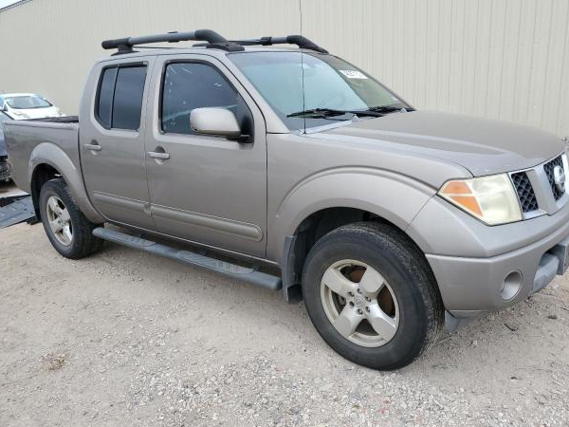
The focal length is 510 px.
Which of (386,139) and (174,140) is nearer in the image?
(386,139)

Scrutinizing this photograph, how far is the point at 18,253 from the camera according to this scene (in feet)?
17.0

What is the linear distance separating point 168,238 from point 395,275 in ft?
6.70

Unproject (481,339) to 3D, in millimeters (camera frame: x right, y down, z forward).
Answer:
(1191, 761, 3046)

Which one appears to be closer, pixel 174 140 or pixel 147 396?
pixel 147 396

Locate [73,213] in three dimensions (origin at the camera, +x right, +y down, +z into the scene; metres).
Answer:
(-1.90, 0.00, 4.57)

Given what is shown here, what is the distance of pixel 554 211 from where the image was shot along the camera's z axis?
257 centimetres

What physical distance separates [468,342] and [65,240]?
12.3 feet

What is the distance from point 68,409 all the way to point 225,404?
32.5 inches

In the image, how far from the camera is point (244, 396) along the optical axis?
8.76 ft

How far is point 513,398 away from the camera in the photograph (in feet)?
8.23

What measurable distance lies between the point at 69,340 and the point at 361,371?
6.36ft

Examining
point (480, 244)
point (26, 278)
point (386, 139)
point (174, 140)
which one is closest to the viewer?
point (480, 244)

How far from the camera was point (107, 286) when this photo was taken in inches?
166

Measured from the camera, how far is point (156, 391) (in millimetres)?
2753

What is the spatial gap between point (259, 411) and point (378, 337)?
741mm

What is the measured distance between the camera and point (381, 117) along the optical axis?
3271 millimetres

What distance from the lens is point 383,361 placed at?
269 cm

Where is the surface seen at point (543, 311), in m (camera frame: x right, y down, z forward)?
(1.71, 0.65, 3.30)

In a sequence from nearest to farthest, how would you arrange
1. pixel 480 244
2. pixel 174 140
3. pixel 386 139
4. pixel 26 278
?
pixel 480 244, pixel 386 139, pixel 174 140, pixel 26 278

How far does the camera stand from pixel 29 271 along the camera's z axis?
465cm

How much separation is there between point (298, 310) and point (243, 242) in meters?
0.70

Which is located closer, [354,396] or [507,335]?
[354,396]
